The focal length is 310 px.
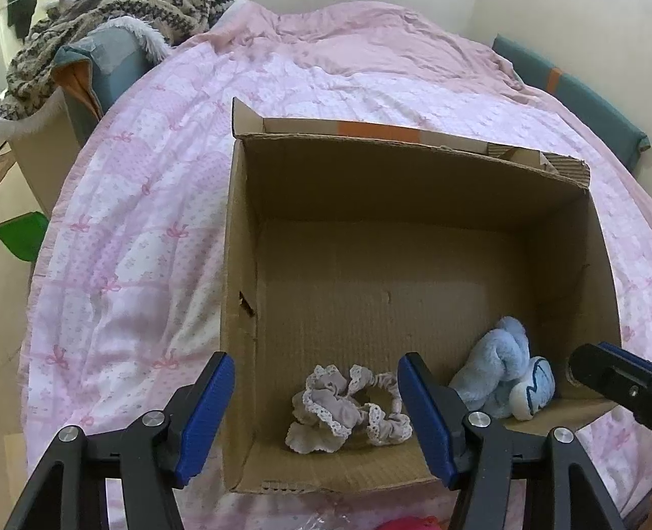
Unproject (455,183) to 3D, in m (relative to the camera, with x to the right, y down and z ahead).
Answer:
(0.093, -0.059, 0.207)

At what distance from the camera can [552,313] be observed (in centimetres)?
24.2

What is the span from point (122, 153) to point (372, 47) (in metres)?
1.059

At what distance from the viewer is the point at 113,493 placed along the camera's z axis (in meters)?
0.140

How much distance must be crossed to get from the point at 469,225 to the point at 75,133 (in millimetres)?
564

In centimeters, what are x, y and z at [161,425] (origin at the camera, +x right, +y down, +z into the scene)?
(-4.4, 4.3, 6.7)

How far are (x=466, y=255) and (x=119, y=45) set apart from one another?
0.564 metres

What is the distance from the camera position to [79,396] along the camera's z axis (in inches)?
7.40

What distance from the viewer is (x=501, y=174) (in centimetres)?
19.2

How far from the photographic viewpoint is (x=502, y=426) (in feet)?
0.213

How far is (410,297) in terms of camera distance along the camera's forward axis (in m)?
0.251

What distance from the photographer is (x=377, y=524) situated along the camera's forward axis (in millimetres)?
161

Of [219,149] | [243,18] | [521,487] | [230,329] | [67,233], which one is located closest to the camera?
[230,329]

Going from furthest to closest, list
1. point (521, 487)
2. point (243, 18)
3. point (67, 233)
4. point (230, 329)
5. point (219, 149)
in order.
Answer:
1. point (243, 18)
2. point (219, 149)
3. point (67, 233)
4. point (521, 487)
5. point (230, 329)

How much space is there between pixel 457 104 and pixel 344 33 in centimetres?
72.3

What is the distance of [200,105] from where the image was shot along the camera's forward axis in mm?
420

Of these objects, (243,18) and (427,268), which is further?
(243,18)

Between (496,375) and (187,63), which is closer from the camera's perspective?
(496,375)

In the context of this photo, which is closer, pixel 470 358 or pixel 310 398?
pixel 310 398

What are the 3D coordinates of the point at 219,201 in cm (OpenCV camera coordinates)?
(-11.5, -7.0, 32.2)

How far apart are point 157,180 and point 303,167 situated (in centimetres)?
22.4

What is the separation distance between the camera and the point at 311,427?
180mm

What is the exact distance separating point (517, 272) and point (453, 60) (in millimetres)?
1104
